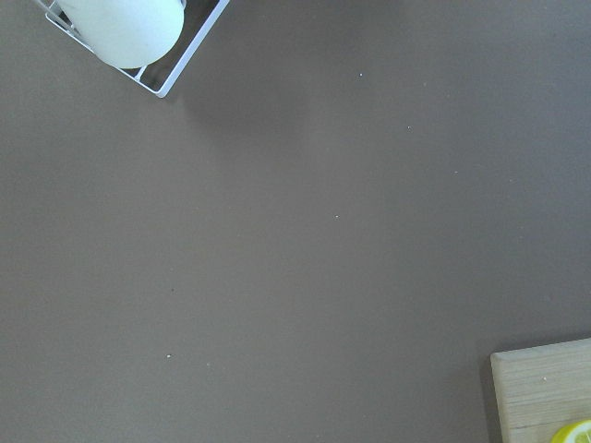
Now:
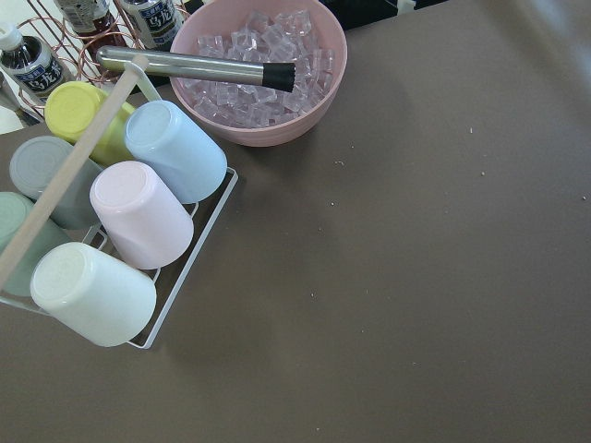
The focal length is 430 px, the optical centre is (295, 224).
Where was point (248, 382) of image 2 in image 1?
[271, 156]
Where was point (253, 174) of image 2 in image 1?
out of view
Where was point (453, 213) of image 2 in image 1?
[553, 12]
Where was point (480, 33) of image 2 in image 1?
out of view
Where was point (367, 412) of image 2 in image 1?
[392, 210]
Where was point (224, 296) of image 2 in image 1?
[258, 55]
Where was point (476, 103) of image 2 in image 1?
out of view
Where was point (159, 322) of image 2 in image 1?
[178, 69]
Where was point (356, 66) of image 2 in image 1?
out of view
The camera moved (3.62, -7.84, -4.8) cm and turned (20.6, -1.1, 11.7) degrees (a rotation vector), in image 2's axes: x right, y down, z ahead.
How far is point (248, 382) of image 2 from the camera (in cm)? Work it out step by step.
Same point in image 1: (271, 156)
Lens distortion: small
With the camera's turn undone = (271, 156) rotated by (-20.6, 1.1, -11.7) degrees = (282, 317)
Disparity in y = 317 − 382 = -65 px
Pixels from centre = 317 − 224 = 93 px
Depth = (focal length × move down − pixels from centre × move ahead) / disparity = (430 × (-7.84) − 93 × (-4.8)) / (-65) = (-3371.2 − (-446.4)) / (-65) = -2924.8 / (-65) = 45.0 cm
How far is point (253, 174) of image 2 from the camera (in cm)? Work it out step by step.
Same point in image 1: out of view, so can't triangulate
Estimated depth ≈ 52.7 cm
